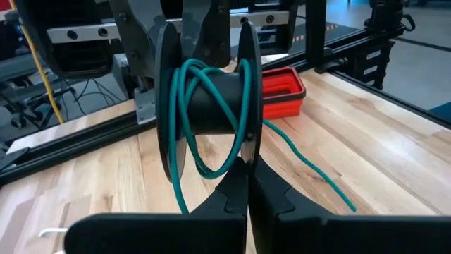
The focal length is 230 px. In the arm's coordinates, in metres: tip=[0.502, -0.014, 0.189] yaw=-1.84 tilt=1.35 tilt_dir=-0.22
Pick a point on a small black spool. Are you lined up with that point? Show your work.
Small black spool: pixel (208, 121)
Going straight down, the gripper lands at: (248, 169)
Error right in the picture ≈ -0.013 m
Error up in the picture ≈ 0.010 m
Picture right, in the arm's axes = (cos(yaw), sin(yaw)) = (cos(-1.84), sin(-1.84)) = (-0.266, -0.964)
Picture up, in the arm's axes = (-sin(yaw), cos(yaw)) = (0.964, -0.266)
Move = error right × picture right + error up × picture up = -0.013 × (-0.266, -0.964) + 0.010 × (0.964, -0.266) = (0.013, 0.010) m
Target = tip + move = (0.502, -0.014) + (0.013, 0.010) = (0.515, -0.004) m
Distance to move = √(0.013² + 0.010²) = 0.016 m
Lined up (within 0.02 m)? 0.016 < 0.02, so yes
